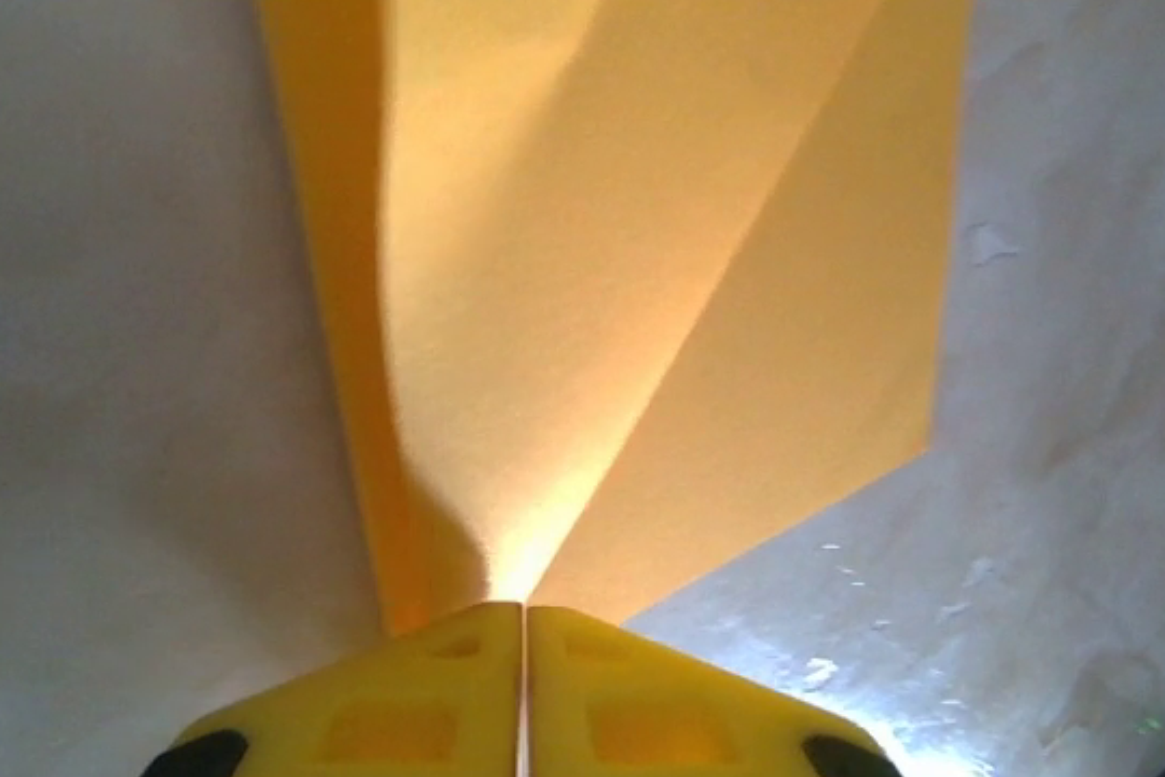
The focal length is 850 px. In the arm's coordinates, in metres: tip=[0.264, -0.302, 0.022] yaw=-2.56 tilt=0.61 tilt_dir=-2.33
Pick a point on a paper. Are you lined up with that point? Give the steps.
Paper: pixel (615, 70)
Going straight down, the gripper lands at: (485, 607)
Gap right in the picture ≈ 0.013 m
Gap up in the picture ≈ 0.061 m
Picture right, in the arm's axes = (cos(yaw), sin(yaw)) = (cos(-2.56), sin(-2.56)) = (-0.836, -0.549)
Picture up, in the arm's axes = (-sin(yaw), cos(yaw)) = (0.549, -0.836)
Move = gap right × picture right + gap up × picture up = 0.013 × (-0.836, -0.549) + 0.061 × (0.549, -0.836) = (0.023, -0.058) m
New position = tip + move = (0.264, -0.302) + (0.023, -0.058) = (0.287, -0.360) m
Length of the move = √(0.023² + (-0.058)²) = 0.062 m
Lined up (within 0.02 m)? 0.062 ≥ 0.02, so no
